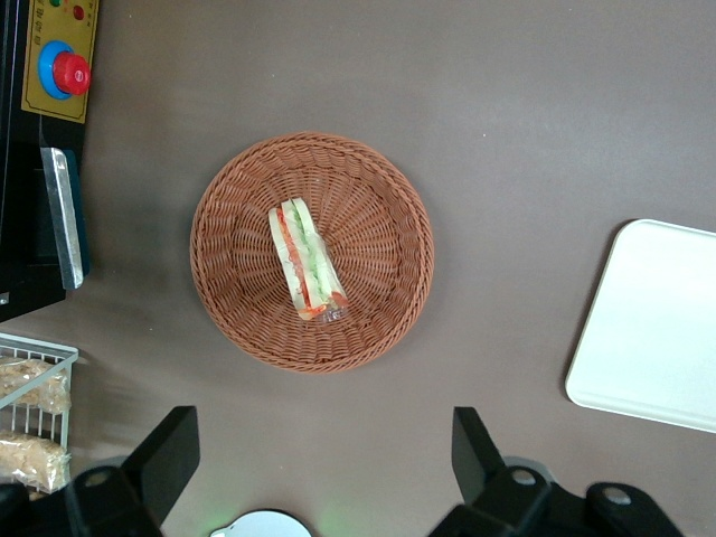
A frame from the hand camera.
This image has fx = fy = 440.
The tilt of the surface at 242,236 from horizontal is 1°.
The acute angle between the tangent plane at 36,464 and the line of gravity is 82°.
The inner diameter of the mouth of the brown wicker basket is 27.5 centimeters.
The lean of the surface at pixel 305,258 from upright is 55°.
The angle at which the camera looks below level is 77°.
